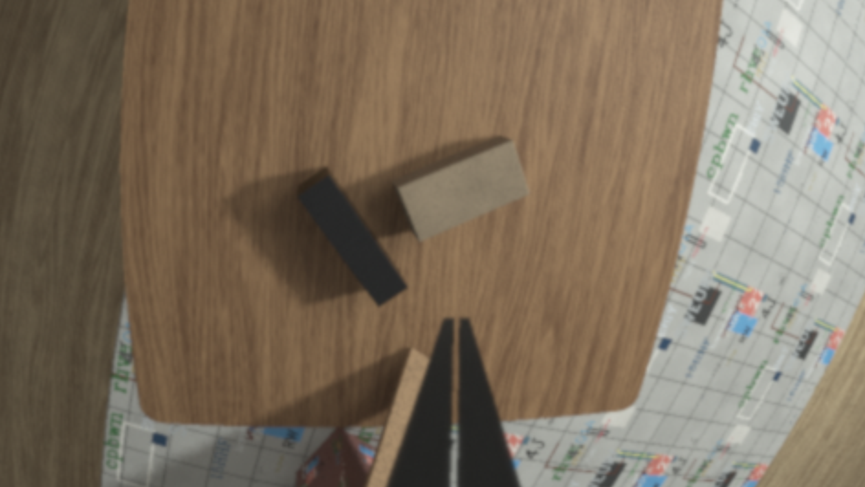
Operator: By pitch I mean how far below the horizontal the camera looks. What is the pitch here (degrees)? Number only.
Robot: 68
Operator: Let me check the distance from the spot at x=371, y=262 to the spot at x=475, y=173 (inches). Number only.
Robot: 3
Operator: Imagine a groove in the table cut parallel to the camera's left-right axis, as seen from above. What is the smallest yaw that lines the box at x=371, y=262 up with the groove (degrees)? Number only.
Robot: 59
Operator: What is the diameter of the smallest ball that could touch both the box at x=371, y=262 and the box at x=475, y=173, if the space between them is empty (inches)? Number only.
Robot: 1
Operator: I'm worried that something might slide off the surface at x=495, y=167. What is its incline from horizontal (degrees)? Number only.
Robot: 0
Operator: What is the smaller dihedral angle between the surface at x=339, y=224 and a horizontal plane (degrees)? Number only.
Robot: 0
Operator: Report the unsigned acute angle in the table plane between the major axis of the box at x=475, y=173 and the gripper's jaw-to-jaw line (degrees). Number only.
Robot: 21
